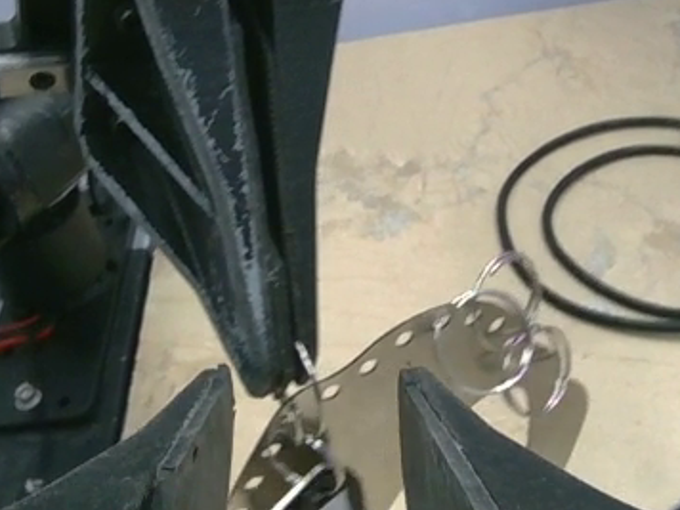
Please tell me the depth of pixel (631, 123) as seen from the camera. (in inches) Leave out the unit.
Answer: 21.0
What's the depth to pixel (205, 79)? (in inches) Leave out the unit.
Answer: 5.8
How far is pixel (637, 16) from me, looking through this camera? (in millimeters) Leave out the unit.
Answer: 634
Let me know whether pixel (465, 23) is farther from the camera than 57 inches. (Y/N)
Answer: N
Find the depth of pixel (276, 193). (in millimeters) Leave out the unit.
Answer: 156
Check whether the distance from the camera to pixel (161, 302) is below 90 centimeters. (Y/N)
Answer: Y
